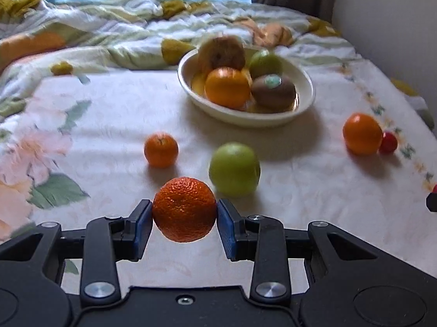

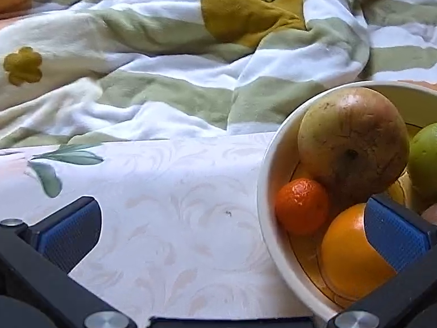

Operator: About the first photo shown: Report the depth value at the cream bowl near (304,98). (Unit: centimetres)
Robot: 37.8
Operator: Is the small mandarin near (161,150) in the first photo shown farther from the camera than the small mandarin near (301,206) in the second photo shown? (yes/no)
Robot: yes
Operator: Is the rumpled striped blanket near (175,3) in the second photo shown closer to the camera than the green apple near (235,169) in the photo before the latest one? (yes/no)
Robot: no
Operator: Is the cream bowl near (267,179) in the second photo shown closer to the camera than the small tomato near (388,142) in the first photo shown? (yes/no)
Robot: yes
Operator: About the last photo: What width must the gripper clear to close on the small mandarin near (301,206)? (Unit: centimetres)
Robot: 3.4
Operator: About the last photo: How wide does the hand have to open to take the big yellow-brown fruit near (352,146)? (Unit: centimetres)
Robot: 6.9
